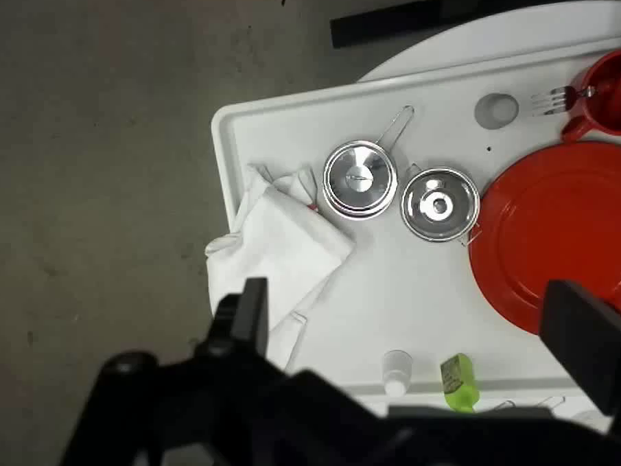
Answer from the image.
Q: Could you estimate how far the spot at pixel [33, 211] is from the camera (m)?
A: Somewhere near 1.703 metres.
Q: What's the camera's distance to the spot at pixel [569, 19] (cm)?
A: About 60.5 centimetres from the camera.
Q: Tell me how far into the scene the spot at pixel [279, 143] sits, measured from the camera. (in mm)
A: The depth is 697 millimetres.
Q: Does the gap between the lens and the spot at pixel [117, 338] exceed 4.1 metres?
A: No.
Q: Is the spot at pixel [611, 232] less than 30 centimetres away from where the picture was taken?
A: No.
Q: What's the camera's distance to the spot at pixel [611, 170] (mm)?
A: Maybe 617 millimetres.
